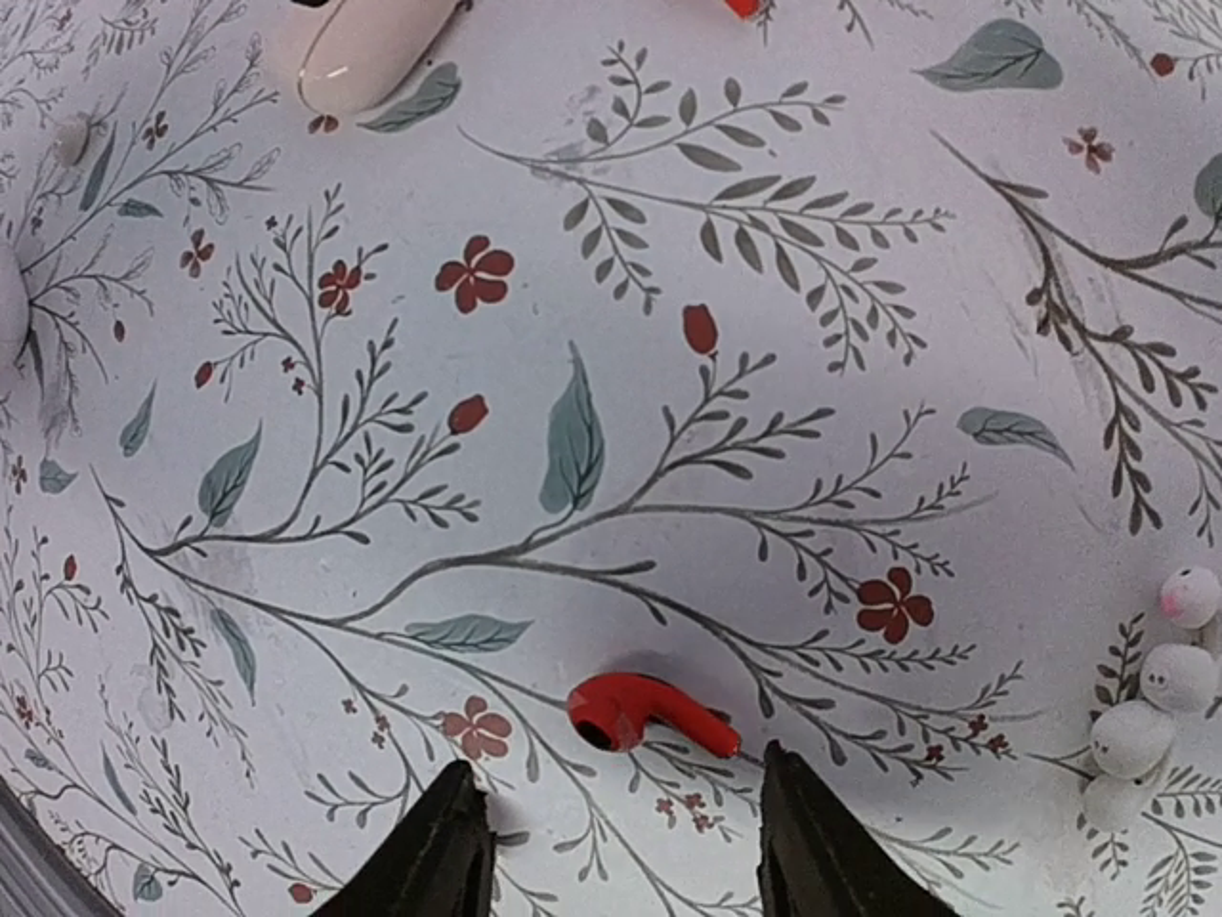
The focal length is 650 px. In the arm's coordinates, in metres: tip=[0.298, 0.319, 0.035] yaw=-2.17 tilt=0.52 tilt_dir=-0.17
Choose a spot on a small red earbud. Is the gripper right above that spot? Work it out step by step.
Small red earbud: at (613, 705)
Where the gripper would land: (648, 737)
Gap right in the image ≈ -0.006 m
Gap up in the image ≈ 0.007 m
Image right, in the arm's axes = (cos(yaw), sin(yaw)) = (cos(-2.17), sin(-2.17)) = (-0.564, -0.826)
Image up, in the arm's axes = (-sin(yaw), cos(yaw)) = (0.826, -0.564)
Move = gap right × image right + gap up × image up = -0.006 × (-0.564, -0.826) + 0.007 × (0.826, -0.564) = (0.009, 0.001) m
New position = tip + move = (0.298, 0.319) + (0.009, 0.001) = (0.307, 0.320) m
Distance to move = √(0.009² + 0.001²) = 0.009 m
Lined up (within 0.02 m)? 0.009 < 0.02, so yes
